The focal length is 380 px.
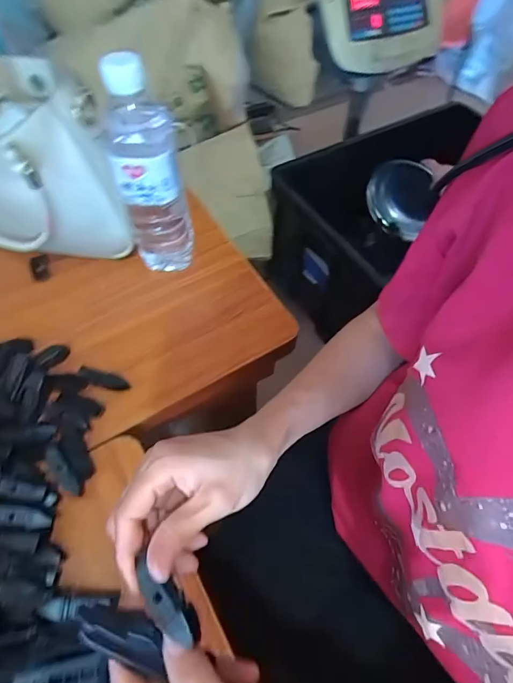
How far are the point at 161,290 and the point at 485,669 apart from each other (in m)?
0.409

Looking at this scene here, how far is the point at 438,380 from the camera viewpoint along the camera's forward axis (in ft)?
0.593

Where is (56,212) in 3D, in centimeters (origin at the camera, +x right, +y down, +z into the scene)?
(-21.2, -13.7, 40.1)

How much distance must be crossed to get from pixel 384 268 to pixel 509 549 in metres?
0.847

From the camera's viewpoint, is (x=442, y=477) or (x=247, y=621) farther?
(x=247, y=621)

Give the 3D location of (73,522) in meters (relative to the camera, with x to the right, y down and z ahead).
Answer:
(-0.155, 0.153, 0.320)

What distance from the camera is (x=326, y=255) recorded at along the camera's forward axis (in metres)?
0.794

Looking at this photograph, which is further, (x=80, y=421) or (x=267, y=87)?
(x=267, y=87)

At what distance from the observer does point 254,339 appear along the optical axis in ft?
1.349

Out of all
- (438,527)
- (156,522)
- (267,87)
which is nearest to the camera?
(438,527)

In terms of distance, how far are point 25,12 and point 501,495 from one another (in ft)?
4.963

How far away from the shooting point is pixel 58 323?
41.9 cm

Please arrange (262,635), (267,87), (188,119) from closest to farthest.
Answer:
(262,635)
(188,119)
(267,87)

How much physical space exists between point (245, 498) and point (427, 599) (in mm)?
118

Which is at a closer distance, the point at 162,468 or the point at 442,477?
the point at 442,477

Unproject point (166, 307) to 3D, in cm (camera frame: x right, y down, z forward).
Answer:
(-10.3, -3.9, 43.3)

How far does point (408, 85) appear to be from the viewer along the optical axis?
1.594 meters

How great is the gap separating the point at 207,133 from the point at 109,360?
2.942 feet

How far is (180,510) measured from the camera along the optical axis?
0.227 metres

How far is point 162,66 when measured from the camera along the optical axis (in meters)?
0.857

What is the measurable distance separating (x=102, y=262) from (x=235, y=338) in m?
0.195

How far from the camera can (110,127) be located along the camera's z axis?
0.355m

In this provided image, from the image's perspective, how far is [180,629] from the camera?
0.645 ft
